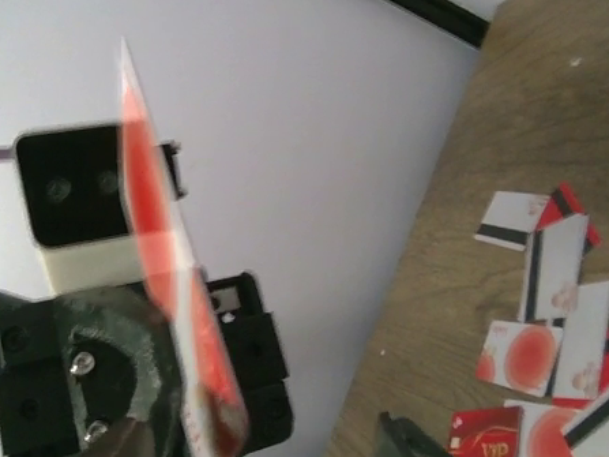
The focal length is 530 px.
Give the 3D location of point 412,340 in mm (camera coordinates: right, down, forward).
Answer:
(120, 126, 605)

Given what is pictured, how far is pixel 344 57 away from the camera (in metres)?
0.777

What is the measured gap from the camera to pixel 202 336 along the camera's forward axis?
0.306 feet

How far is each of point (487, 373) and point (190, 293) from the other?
427 mm

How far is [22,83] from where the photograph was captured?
2.162 feet

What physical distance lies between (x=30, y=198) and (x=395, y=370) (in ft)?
1.665

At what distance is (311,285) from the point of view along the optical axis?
75.5cm

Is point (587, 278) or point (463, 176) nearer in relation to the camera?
point (587, 278)

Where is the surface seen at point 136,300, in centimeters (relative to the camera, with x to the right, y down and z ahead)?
(-4.5, 1.9, 13.7)

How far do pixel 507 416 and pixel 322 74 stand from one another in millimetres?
520

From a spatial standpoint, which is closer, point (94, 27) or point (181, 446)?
point (181, 446)

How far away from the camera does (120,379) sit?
0.517 feet

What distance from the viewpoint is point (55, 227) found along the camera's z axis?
7.04 inches

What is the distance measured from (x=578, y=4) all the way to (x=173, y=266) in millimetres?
619

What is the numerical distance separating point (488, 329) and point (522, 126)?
226mm

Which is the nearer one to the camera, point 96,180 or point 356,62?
point 96,180

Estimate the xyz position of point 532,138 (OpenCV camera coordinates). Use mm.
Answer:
(225, -89, 556)

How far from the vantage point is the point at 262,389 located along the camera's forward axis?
190mm

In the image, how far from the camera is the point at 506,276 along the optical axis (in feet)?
1.644

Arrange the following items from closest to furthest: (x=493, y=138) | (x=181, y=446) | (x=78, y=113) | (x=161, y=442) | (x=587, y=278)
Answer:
(x=161, y=442) < (x=181, y=446) < (x=587, y=278) < (x=493, y=138) < (x=78, y=113)

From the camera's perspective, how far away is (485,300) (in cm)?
51.3

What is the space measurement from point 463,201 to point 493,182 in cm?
4.8

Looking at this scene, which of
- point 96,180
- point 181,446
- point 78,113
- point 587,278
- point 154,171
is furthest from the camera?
point 78,113
